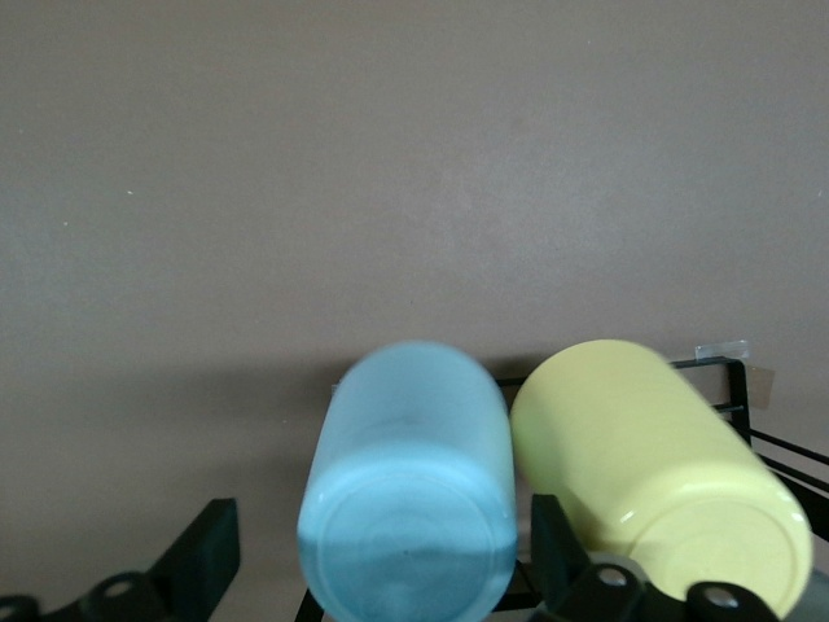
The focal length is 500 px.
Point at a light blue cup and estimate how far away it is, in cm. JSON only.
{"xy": [408, 498], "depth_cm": 13.2}
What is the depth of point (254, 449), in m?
0.288
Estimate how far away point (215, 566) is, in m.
0.133
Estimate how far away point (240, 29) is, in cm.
27.7
